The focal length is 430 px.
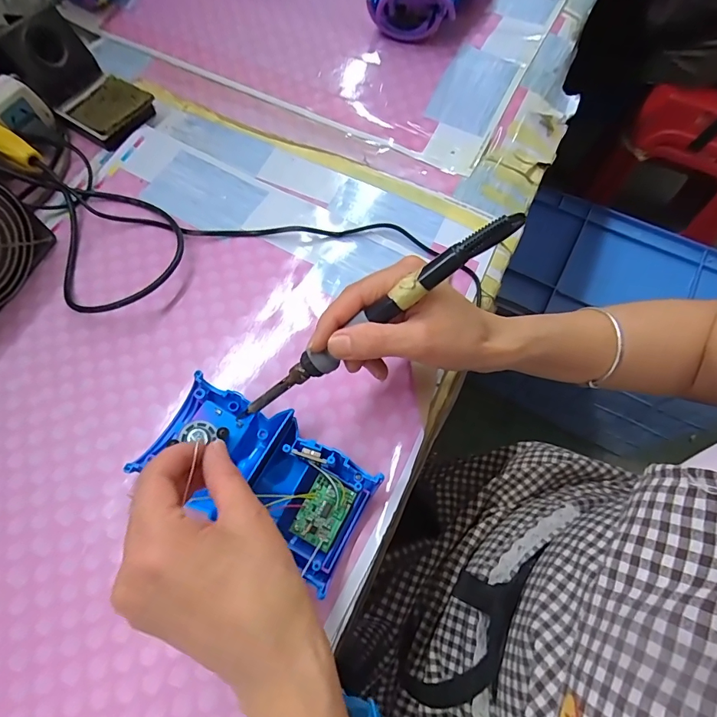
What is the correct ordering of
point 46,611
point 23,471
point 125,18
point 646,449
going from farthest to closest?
point 646,449 → point 125,18 → point 23,471 → point 46,611

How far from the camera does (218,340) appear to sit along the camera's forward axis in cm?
36.1

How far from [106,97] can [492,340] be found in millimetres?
468

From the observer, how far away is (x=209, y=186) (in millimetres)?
423

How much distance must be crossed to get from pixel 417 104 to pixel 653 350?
1.117 ft

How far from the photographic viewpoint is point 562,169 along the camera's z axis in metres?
1.23

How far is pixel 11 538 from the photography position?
11.97 inches

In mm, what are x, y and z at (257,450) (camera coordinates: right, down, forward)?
(-75, 68, 317)

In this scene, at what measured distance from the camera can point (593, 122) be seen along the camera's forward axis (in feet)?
3.26

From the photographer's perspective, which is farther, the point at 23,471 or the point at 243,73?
the point at 243,73

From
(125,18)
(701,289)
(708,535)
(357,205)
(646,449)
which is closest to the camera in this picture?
(708,535)

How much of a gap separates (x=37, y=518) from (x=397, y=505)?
261 millimetres

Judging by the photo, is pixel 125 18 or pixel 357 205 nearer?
pixel 357 205

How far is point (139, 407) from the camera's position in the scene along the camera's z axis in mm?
340

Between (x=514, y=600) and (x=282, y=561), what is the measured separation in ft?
0.80

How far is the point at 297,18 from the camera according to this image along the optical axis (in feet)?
1.62

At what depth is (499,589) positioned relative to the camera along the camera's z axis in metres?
0.36

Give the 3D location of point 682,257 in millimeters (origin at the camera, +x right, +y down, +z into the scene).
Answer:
(623, -193, 821)

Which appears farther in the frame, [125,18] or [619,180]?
[619,180]

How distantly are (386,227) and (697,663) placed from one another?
0.35 meters

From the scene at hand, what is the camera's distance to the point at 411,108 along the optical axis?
46.2 centimetres

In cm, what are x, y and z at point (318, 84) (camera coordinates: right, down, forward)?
(-4.5, -30.4, 47.5)

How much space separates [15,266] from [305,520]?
1.087 feet
